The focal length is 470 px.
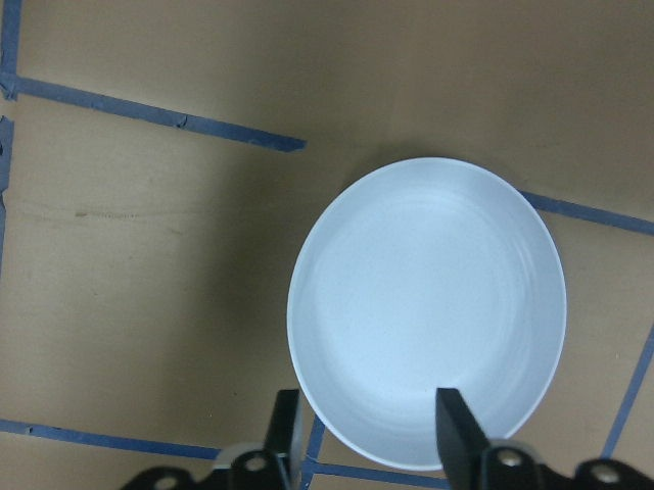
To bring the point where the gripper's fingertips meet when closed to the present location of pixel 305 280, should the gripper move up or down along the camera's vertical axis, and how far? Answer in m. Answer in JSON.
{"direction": "up", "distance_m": 0.035}

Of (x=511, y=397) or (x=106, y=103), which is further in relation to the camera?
(x=511, y=397)

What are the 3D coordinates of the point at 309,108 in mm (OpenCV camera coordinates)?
(-13, -90, 309)

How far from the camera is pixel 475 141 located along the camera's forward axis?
1.067 feet

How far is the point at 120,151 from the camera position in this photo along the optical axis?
11.97 inches

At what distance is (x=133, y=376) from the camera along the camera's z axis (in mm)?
339

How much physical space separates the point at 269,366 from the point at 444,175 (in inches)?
7.26

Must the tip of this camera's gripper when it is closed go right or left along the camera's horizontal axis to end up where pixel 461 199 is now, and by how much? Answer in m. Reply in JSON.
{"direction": "right", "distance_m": 0.076}

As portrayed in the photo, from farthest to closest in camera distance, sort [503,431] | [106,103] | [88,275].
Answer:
1. [503,431]
2. [88,275]
3. [106,103]

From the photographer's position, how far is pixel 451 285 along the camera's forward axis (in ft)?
1.129

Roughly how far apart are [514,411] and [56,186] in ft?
1.158

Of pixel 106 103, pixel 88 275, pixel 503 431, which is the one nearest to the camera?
pixel 106 103

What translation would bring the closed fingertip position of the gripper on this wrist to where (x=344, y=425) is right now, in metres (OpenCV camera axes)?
(-0.002, 0.072, 0.182)

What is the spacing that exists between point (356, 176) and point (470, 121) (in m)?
0.086

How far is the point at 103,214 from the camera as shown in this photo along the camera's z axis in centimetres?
31.2

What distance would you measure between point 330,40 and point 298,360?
0.213 m

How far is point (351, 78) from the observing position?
0.308 meters

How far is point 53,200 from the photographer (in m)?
0.307

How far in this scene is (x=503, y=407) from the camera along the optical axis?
35.3cm

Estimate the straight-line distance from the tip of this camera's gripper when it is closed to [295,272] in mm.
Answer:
154

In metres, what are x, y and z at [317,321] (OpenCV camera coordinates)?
(-0.009, 0.053, 0.336)

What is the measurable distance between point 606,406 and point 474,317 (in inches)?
5.74

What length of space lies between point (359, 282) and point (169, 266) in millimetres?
132

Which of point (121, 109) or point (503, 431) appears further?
point (503, 431)

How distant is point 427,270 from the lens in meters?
0.339

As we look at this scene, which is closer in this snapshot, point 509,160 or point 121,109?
point 121,109

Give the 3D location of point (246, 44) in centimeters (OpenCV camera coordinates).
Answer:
(-5.2, -12.7, 29.7)
